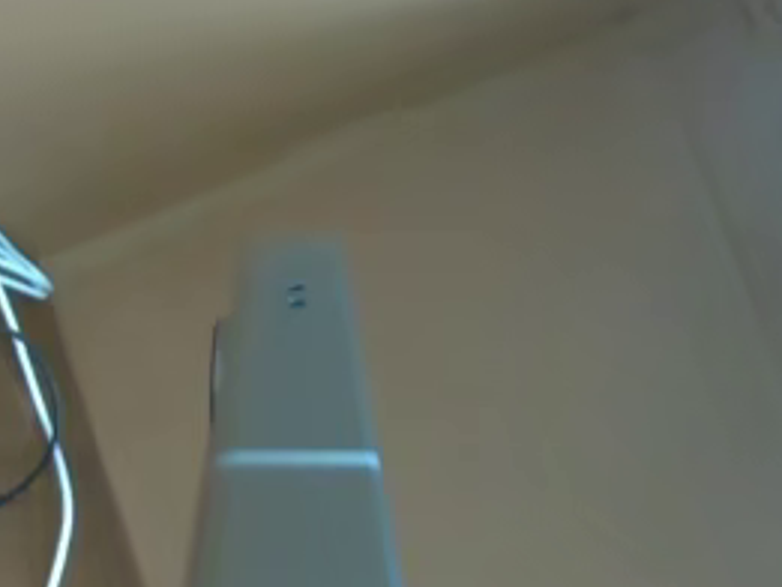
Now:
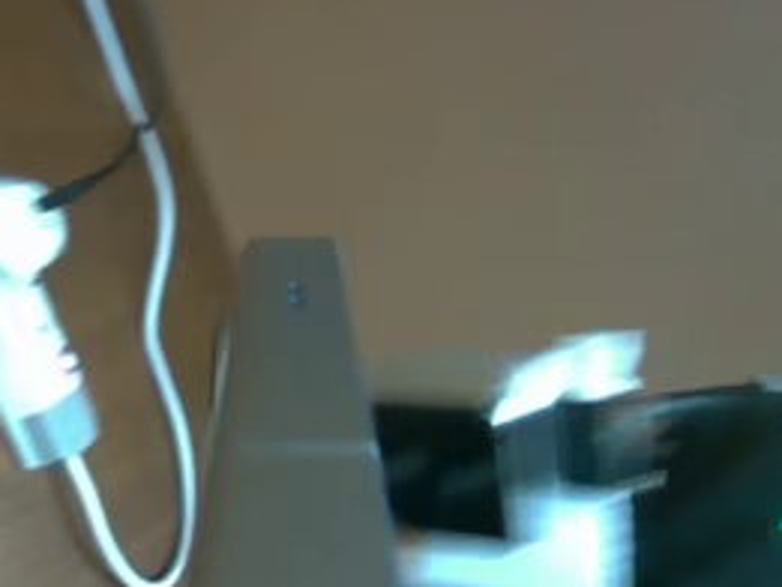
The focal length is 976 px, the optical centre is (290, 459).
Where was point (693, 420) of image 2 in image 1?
moved
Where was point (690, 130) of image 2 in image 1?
[522, 454]
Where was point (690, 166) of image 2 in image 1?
[524, 483]
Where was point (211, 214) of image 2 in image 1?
[111, 512]
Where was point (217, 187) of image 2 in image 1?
[118, 489]
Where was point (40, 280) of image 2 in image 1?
out of view
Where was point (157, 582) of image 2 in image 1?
out of view
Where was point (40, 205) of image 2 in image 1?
out of view
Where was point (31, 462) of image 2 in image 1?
out of view
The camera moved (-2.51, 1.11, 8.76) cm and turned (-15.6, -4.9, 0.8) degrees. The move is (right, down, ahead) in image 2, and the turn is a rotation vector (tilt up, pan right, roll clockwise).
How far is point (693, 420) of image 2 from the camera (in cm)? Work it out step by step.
Match in image 1: it moved, so can't triangulate
Estimated depth ≈ 28.1 cm
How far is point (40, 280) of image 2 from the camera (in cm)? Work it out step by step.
Match in image 1: out of view, so can't triangulate
Estimated depth ≈ 59.1 cm
